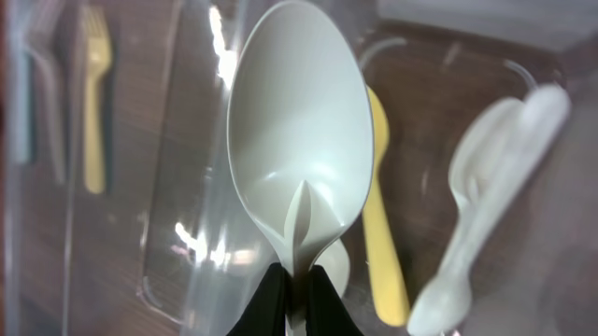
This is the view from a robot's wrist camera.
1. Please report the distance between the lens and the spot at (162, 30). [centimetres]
23.3
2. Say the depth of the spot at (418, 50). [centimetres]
17.8
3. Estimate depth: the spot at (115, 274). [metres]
0.288
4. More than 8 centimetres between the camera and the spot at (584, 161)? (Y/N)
Y
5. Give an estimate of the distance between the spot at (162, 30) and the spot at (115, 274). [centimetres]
22.7
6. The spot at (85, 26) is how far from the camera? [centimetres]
25.7
